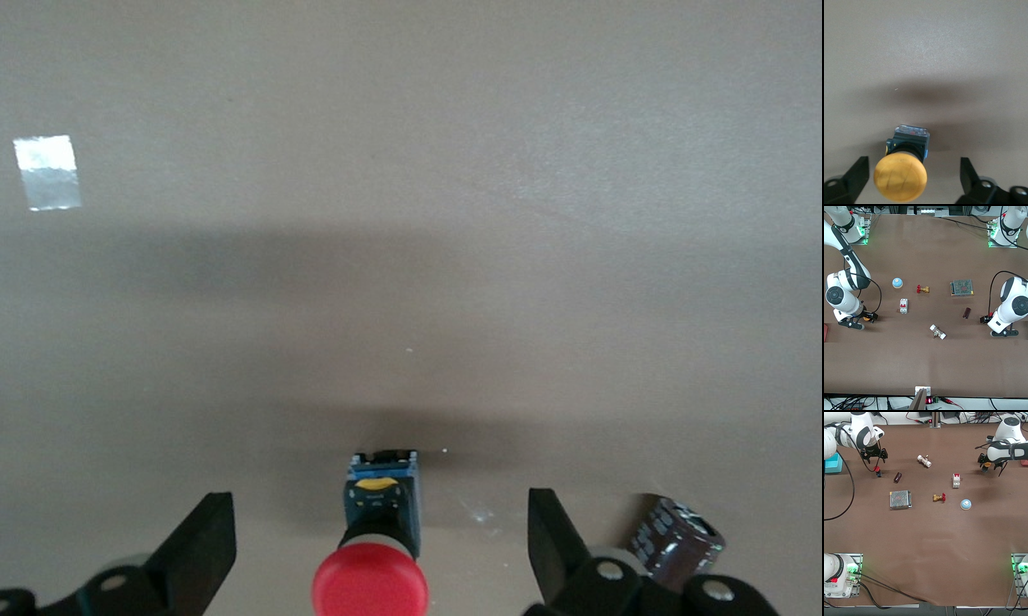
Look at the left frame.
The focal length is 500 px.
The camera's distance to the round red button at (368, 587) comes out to 157 millimetres.
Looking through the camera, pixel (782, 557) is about 236 millimetres away.
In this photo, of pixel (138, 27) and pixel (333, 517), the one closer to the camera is pixel (138, 27).
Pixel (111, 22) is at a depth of 199 millimetres.
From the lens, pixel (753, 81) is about 195 millimetres away.
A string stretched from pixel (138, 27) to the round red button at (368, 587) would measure 228 millimetres.
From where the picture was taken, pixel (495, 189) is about 207 millimetres away.
